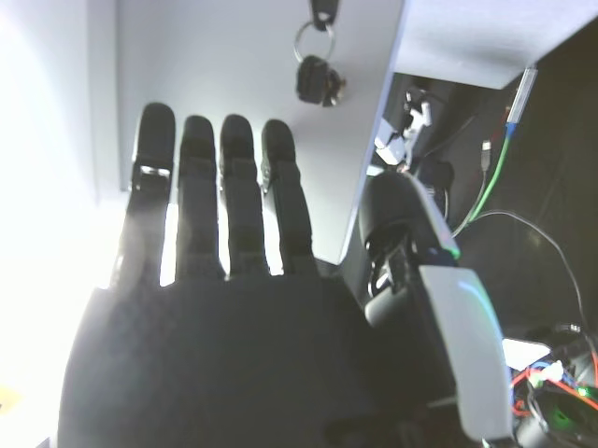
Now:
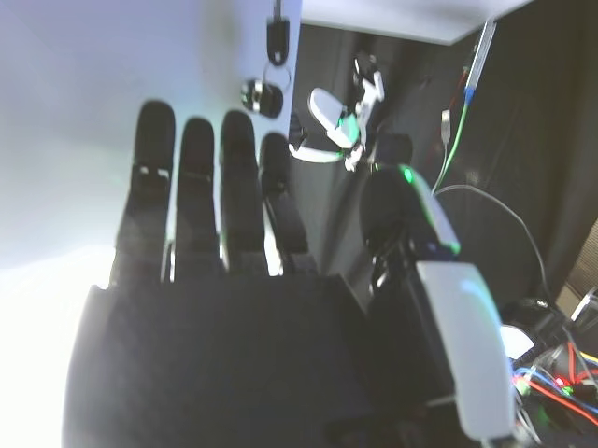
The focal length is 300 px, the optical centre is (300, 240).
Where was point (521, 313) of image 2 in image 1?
[554, 336]
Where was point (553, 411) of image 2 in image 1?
[566, 406]
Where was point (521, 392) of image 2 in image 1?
[534, 385]
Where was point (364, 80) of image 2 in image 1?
[413, 109]
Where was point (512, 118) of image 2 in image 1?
[563, 162]
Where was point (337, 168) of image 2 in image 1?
hidden
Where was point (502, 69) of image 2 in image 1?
[553, 116]
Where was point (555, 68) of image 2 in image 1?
out of view
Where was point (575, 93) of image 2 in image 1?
out of view
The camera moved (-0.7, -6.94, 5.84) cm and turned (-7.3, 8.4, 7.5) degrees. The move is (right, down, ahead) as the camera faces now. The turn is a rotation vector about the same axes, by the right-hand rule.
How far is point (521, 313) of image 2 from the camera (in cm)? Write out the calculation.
Same point in image 1: (554, 336)
Lens distortion: too large to triangulate
Depth ≈ 42.1 cm
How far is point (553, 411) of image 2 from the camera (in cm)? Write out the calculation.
Same point in image 1: (566, 406)
Lens distortion: too large to triangulate
Depth ≈ 26.0 cm
